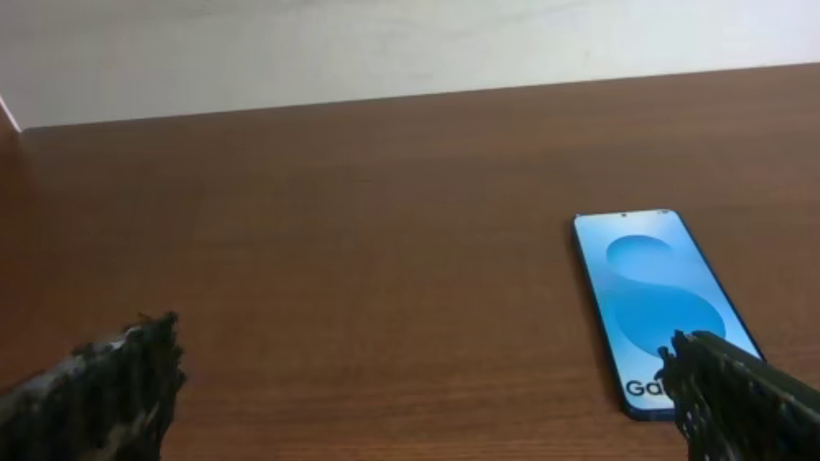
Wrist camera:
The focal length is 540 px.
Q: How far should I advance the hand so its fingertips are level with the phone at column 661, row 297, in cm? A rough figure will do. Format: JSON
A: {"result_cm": 18}
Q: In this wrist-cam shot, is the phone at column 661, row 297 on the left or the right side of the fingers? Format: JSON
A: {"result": "right"}
